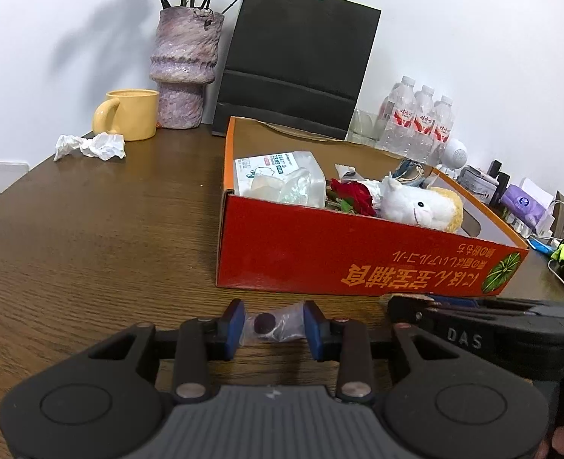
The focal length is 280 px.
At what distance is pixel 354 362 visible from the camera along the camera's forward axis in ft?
0.230

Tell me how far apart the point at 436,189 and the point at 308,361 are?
236 millimetres

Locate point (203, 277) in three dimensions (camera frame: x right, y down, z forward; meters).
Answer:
(-0.057, 0.035, 0.197)

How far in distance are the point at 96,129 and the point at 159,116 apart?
171mm

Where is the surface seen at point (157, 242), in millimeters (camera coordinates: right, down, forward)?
(-102, 10, 216)

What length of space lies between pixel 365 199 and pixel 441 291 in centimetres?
11.9

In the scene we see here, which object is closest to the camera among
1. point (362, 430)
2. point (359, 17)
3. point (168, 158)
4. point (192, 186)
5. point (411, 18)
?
point (362, 430)

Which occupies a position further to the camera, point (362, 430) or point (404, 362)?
point (404, 362)

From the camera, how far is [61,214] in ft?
0.681

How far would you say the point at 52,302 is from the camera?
0.443 feet

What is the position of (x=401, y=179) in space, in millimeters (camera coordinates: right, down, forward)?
(138, -57, 300)

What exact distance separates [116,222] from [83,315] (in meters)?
0.107

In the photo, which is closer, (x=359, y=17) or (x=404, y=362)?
(x=404, y=362)

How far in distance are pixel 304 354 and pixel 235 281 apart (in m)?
0.065

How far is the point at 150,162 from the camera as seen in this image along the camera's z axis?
1.135 ft

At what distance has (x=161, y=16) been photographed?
0.383 m

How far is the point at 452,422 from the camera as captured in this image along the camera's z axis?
40 mm

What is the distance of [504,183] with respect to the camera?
663 millimetres

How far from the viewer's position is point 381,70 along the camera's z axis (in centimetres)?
57.2

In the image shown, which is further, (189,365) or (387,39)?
(387,39)

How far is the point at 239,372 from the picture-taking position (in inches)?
5.46

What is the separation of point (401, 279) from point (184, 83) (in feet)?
1.588

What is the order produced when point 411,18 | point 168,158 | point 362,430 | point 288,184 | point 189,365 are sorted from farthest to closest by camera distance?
point 411,18 > point 168,158 > point 288,184 > point 189,365 > point 362,430
